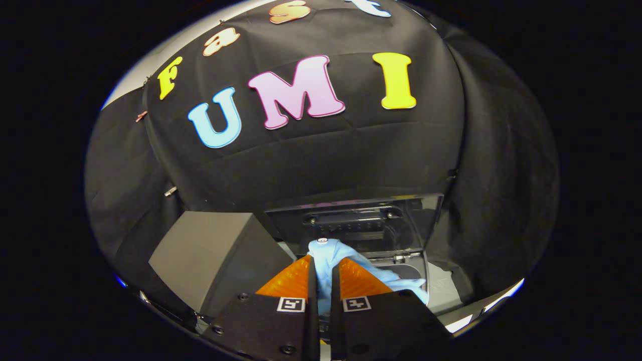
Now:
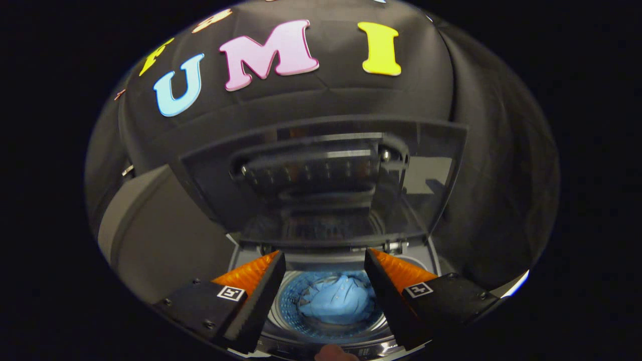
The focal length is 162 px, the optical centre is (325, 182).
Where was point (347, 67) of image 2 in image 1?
[369, 106]
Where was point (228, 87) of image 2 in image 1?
[268, 126]
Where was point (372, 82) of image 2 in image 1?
[391, 117]
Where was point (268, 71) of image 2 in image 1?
[301, 113]
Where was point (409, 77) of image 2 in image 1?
[423, 107]
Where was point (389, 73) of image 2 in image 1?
[406, 107]
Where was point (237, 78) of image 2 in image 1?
[275, 118]
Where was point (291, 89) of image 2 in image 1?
[324, 130]
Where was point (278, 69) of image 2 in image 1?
[310, 111]
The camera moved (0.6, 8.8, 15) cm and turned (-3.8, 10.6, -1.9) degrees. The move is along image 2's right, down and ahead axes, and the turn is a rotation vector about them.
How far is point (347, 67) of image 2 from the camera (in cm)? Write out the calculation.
Match in image 1: (369, 106)
Lens distortion: too large to triangulate
Depth by eye ≈ 44.7 cm
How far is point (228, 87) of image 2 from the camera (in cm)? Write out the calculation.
Match in image 1: (268, 126)
Lens distortion: too large to triangulate
Depth by eye ≈ 43.9 cm
